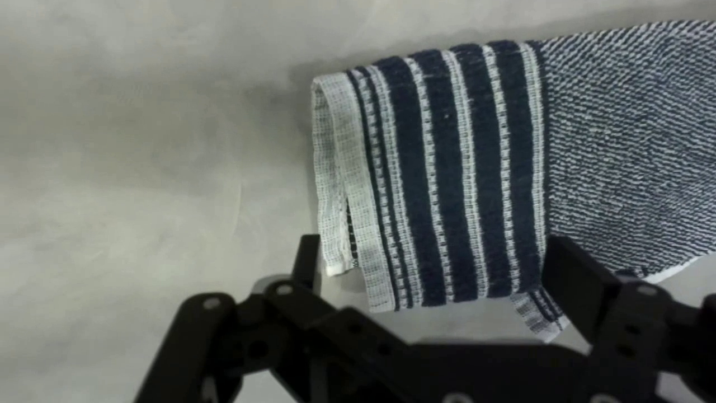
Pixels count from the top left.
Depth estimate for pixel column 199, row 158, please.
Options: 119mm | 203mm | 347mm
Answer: 203mm
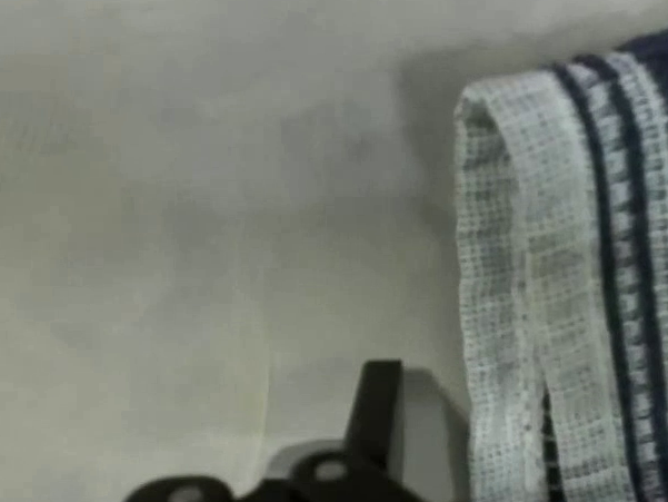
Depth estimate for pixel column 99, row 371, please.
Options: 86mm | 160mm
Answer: 160mm
